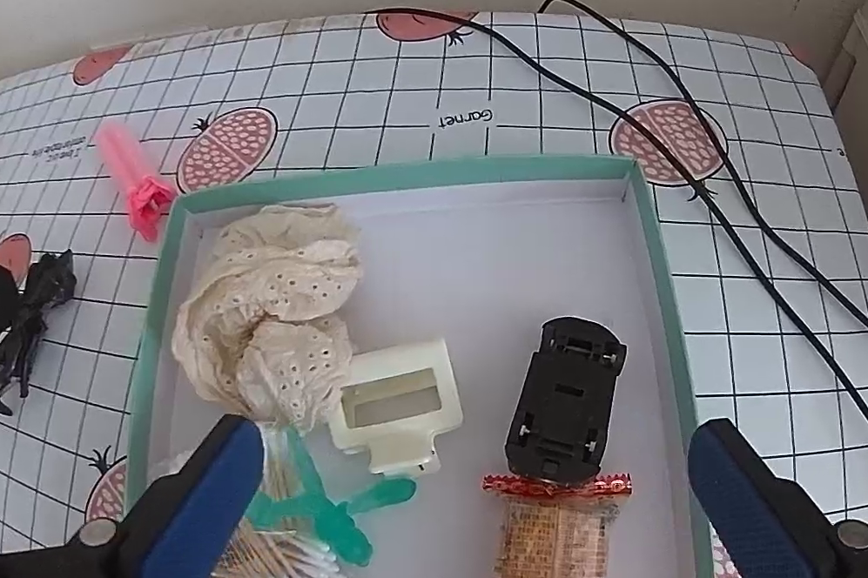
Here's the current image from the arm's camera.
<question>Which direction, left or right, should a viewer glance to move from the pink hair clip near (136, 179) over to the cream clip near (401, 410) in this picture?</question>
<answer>right</answer>
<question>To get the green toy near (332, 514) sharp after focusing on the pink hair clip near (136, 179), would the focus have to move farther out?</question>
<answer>no</answer>
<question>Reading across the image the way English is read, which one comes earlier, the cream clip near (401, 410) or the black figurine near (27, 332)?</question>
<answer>the black figurine</answer>
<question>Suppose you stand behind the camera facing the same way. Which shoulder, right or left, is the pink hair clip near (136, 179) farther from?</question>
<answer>right</answer>
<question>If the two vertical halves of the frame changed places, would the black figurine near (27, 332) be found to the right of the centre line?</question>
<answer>yes</answer>
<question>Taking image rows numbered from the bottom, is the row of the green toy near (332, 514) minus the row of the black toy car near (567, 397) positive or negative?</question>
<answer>negative</answer>
